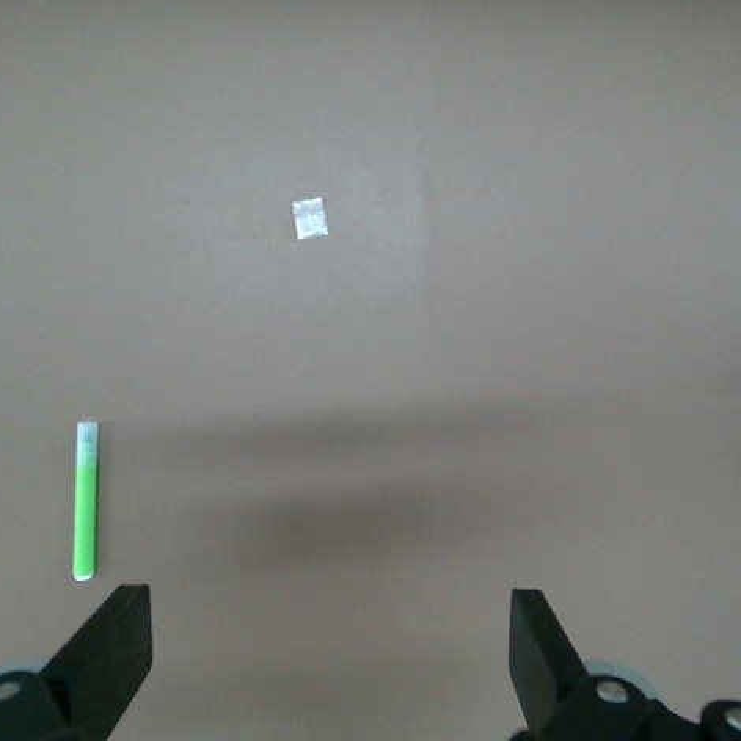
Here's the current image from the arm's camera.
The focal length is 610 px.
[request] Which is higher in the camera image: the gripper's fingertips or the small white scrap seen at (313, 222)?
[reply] the small white scrap seen at (313, 222)
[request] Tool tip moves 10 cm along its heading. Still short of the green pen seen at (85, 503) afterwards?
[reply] yep
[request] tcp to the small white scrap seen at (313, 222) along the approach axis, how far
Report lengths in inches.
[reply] approximately 12.9 in
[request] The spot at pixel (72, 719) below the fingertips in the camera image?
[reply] yep
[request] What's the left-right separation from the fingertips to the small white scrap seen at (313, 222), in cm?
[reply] left 3.5 cm
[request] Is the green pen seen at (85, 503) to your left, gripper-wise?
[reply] yep
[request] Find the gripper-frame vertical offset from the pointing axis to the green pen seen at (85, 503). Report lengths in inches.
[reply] down 2.9 in
